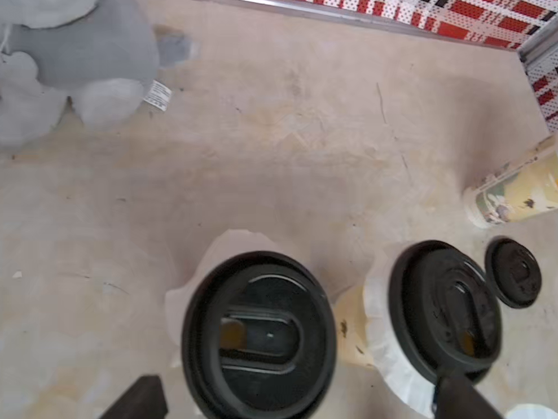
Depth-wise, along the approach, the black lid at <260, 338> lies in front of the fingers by 7.9 centimetres.
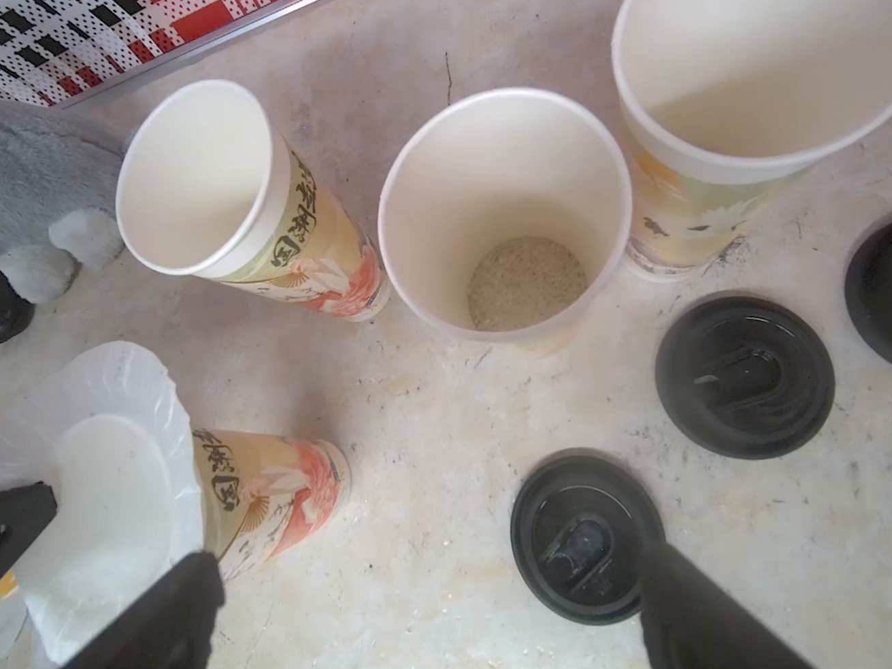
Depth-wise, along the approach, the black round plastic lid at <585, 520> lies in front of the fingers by 13.5 centimetres.
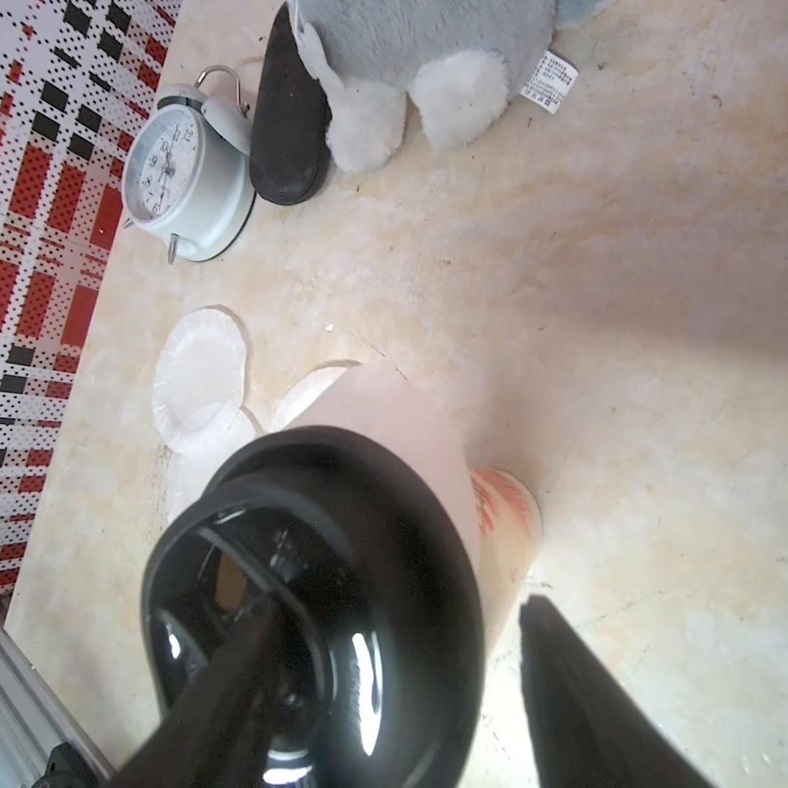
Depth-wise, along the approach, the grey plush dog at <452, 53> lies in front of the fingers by 24.0 centimetres.
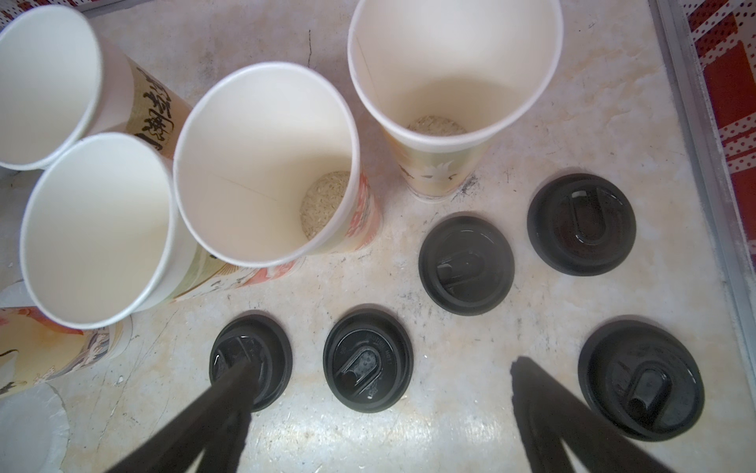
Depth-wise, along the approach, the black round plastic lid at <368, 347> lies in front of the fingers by 11.7 centimetres.
